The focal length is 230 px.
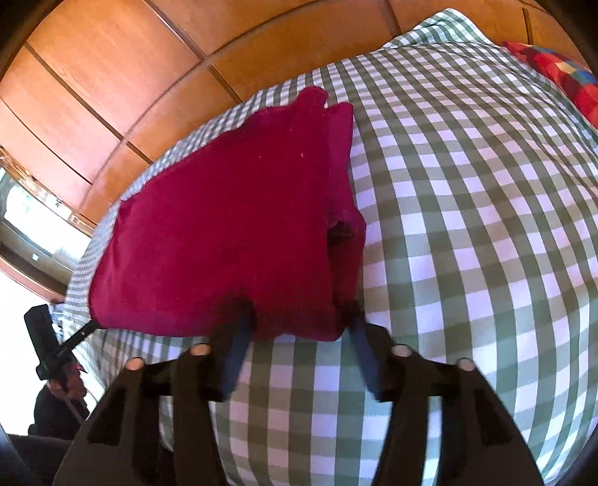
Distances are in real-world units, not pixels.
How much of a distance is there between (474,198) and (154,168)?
678 millimetres

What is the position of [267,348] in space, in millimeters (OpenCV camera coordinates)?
(-17, 72, 146)

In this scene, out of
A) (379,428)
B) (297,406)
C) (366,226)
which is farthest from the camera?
(366,226)

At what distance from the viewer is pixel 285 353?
5.49 inches

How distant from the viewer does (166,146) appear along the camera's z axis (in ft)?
1.874

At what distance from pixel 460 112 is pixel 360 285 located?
205 mm

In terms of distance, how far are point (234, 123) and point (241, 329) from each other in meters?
0.399

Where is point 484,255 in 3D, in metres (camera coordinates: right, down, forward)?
(0.118, 0.007, 0.103)

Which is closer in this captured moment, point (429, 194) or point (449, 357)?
point (449, 357)

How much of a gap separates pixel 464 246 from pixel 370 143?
0.416ft

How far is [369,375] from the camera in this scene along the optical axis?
0.234 ft

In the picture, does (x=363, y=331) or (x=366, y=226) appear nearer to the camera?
(x=363, y=331)

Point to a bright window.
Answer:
(25, 209)

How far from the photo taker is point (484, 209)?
0.114 meters

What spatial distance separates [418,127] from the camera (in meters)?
0.172

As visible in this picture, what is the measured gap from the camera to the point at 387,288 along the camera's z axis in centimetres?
12.8

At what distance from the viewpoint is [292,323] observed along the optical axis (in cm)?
12.1

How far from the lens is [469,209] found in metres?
0.121
